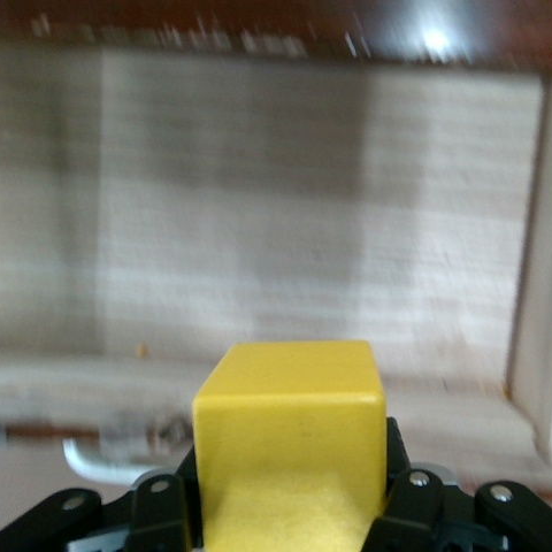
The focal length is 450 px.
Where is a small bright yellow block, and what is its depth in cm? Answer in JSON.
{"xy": [290, 414], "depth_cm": 11.7}
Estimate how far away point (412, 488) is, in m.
0.111
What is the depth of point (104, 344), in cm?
28.5
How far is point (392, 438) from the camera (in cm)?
14.0
